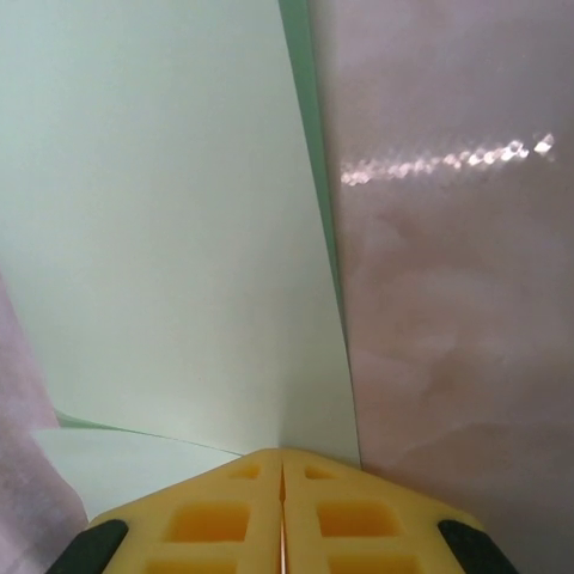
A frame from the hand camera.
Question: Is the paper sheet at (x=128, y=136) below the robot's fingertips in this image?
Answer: no

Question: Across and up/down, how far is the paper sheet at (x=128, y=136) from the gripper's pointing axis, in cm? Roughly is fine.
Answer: left by 3 centimetres, then up by 6 centimetres

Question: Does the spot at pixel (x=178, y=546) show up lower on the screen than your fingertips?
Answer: yes

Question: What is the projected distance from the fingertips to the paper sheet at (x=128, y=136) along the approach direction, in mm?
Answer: 26 millimetres

